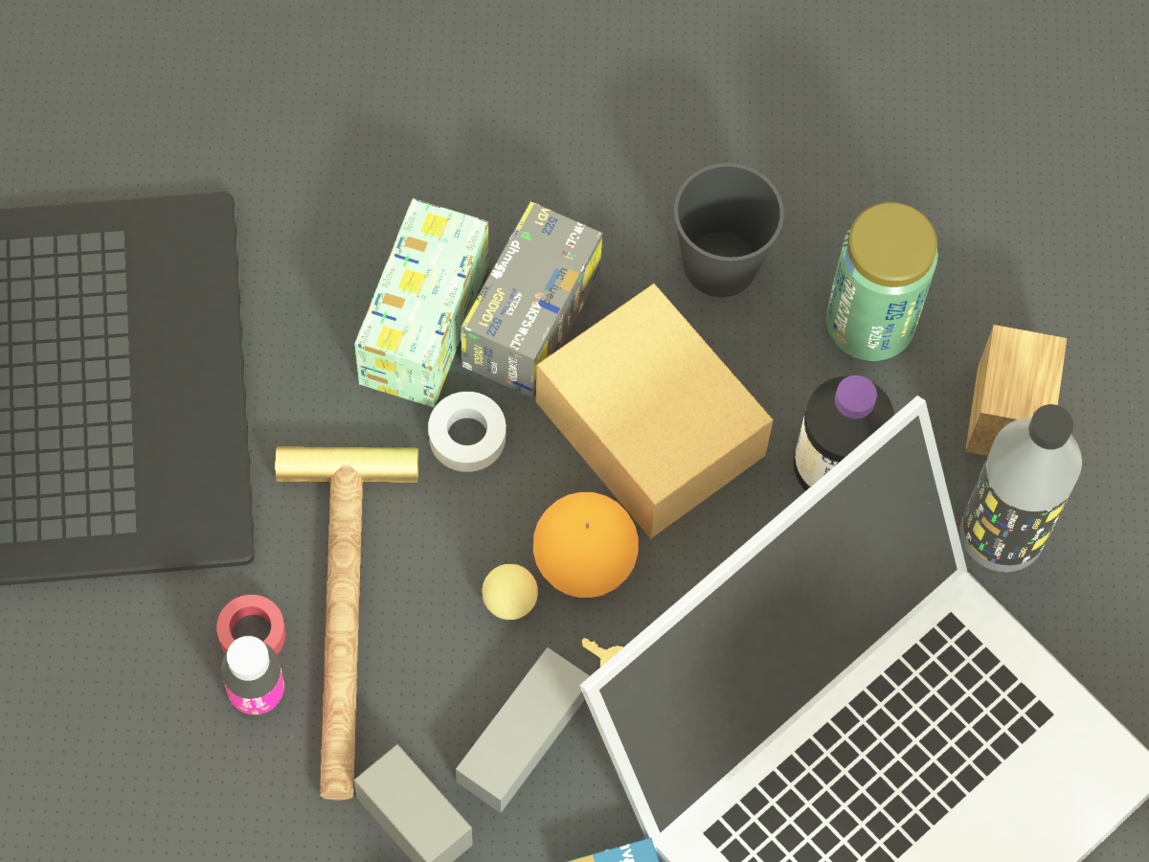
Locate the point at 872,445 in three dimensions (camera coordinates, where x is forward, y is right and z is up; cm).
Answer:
(201.6, 21.4, -1.1)

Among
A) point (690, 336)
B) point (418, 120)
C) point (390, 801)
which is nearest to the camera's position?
point (390, 801)

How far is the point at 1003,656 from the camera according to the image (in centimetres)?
215.0

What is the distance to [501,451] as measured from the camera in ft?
7.270

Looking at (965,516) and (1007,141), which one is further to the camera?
(1007,141)

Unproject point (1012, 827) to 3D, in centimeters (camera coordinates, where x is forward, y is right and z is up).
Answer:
(209.7, 32.8, -29.6)

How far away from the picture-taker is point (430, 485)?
2.207 m

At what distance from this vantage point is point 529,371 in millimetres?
2193

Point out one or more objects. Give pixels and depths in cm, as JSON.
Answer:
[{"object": "block", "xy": [413, 809], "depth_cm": 205.0}, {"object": "bottle", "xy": [253, 678], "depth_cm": 205.7}]

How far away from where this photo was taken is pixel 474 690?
2141mm

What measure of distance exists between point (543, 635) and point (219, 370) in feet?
1.106

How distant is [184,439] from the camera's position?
7.231 ft

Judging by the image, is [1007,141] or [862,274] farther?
[1007,141]

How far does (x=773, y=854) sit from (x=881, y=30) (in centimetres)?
72.9

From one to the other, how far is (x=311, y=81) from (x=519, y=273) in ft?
0.943

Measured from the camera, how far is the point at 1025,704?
2134 mm

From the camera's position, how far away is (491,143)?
7.641ft

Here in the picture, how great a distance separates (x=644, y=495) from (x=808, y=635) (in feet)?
0.550
